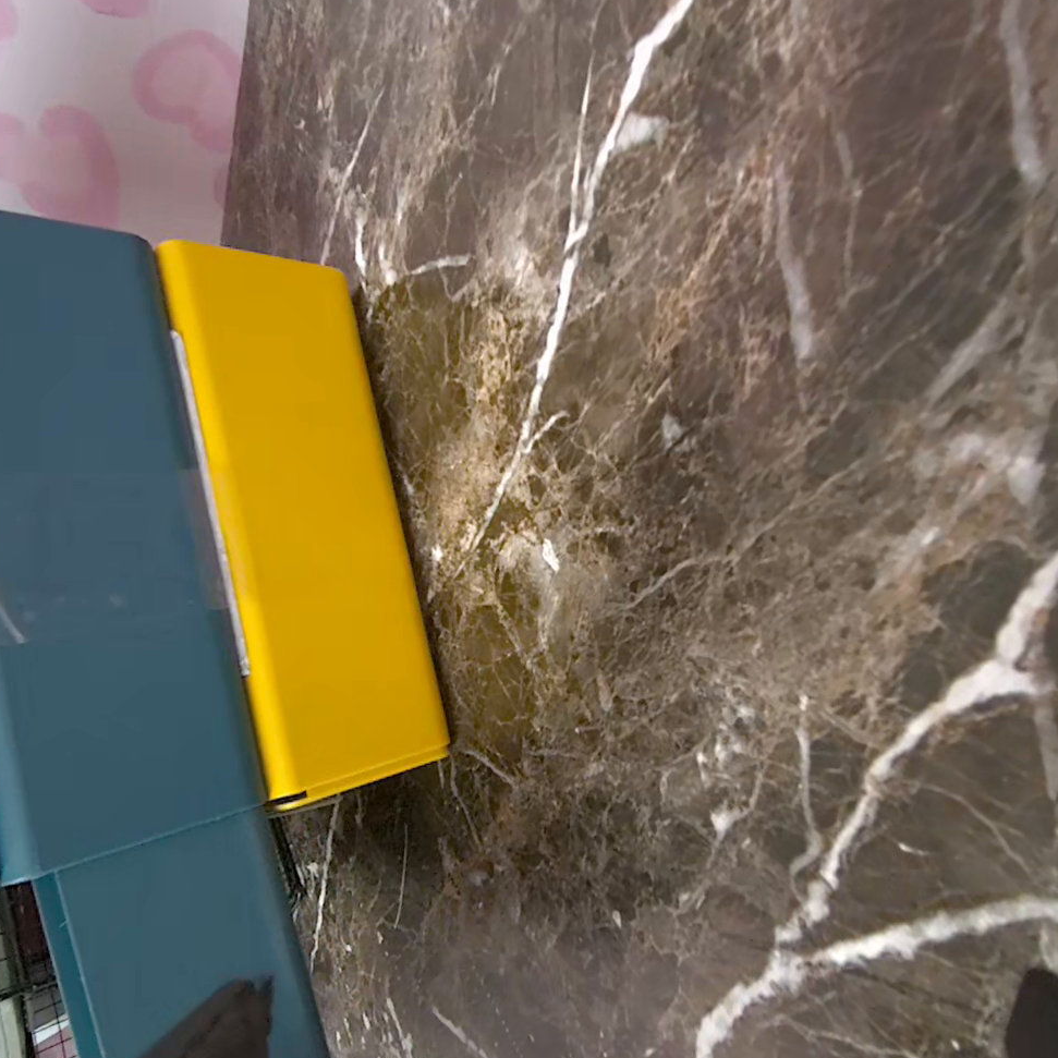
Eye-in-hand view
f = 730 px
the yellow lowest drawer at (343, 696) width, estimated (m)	0.07
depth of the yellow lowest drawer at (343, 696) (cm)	27
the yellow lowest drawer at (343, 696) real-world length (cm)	20
